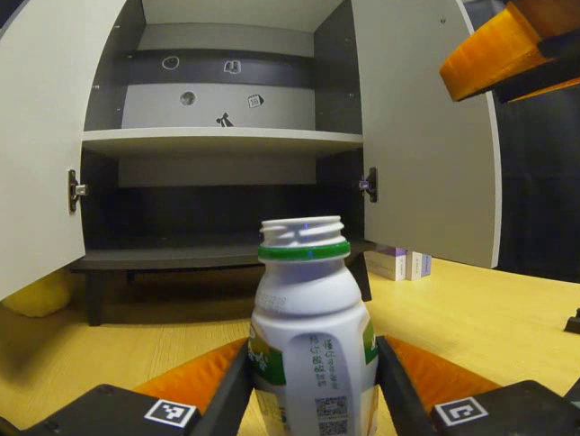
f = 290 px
Let me know the depth of pixel (99, 45).
A) 0.306 metres
B) 0.157 metres
A
Tell me how far into the scene the tall grey two-door cabinet at (226, 139) sits, measured from the camera.
A) 2.524 metres
B) 0.431 metres
C) 1.401 metres
D) 0.777 metres
B
Distance from pixel (360, 193) to the tall grey two-door cabinet at (226, 139)?
A) 0.570 metres
B) 1.240 metres
C) 0.120 metres
D) 0.262 metres
D
I need the actual distance from pixel (107, 254) to pixel (468, 239), not the on-screen one.
A) 0.518 metres
B) 0.250 metres
A
